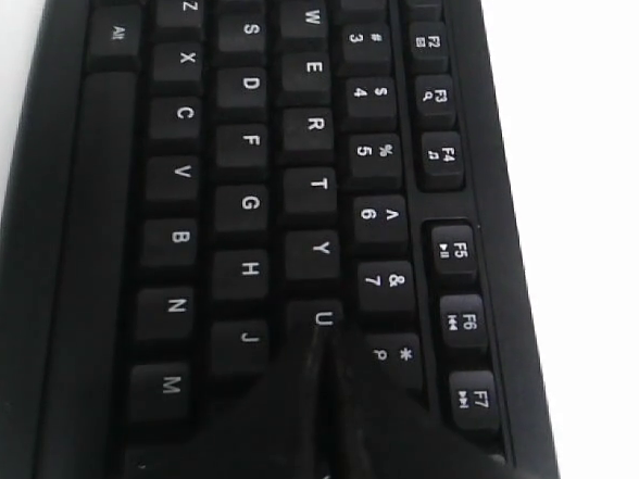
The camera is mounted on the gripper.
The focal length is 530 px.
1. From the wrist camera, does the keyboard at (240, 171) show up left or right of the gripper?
Left
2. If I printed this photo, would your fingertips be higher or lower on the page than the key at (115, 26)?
Lower
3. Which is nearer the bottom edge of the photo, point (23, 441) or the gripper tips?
Point (23, 441)
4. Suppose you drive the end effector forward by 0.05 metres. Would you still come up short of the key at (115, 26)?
Yes
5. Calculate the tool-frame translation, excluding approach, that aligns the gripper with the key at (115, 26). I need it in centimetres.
6.3 centimetres left / 7.7 centimetres up
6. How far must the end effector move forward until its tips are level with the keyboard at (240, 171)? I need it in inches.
1.9 inches
